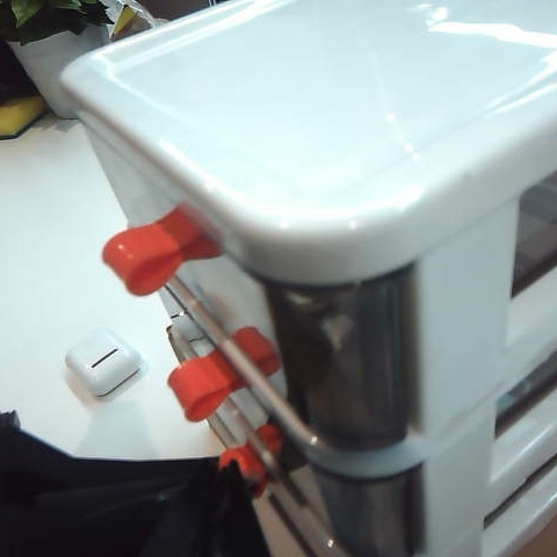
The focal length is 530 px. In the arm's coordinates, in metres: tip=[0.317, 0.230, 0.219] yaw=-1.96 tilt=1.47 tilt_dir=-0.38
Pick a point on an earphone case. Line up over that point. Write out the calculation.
Earphone case: at (103, 361)
Going straight down, the gripper lands: below the image
Error right in the image ≈ -0.147 m
Error up in the image ≈ 0.216 m
Image right, in the arm's axes = (cos(yaw), sin(yaw)) = (cos(-1.96), sin(-1.96)) = (-0.379, -0.925)
Image up, in the arm's axes = (-sin(yaw), cos(yaw)) = (0.925, -0.379)
Move = error right × image right + error up × image up = -0.147 × (-0.379, -0.925) + 0.216 × (0.925, -0.379) = (0.256, 0.054) m
New position = tip + move = (0.317, 0.230) + (0.256, 0.054) = (0.573, 0.284) m
Length of the move = √(0.256² + 0.054²) = 0.262 m
Already lined up (within 0.02 m)? 0.262 ≥ 0.02, so no
